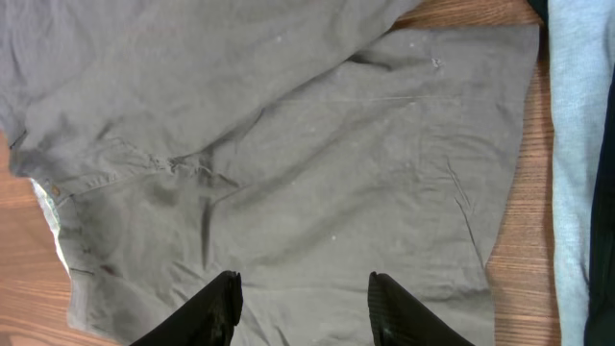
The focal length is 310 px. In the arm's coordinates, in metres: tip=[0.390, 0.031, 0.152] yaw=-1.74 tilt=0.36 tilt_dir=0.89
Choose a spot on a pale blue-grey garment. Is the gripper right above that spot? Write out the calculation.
Pale blue-grey garment: pixel (581, 37)
Where the gripper would land: (370, 167)
Gap right in the picture ≈ 0.115 m
Gap up in the picture ≈ 0.088 m
Picture right, in the arm's axes = (cos(yaw), sin(yaw)) = (cos(-1.74), sin(-1.74)) = (-0.168, -0.986)
Picture up, in the arm's axes = (-sin(yaw), cos(yaw)) = (0.986, -0.168)
Move = gap right × picture right + gap up × picture up = 0.115 × (-0.168, -0.986) + 0.088 × (0.986, -0.168) = (0.067, -0.128) m
Target = tip + move = (0.390, 0.031) + (0.067, -0.128) = (0.457, -0.097) m
Distance to move = √(0.067² + (-0.128)²) = 0.144 m
Lined up (within 0.02 m)? 0.144 ≥ 0.02, so no
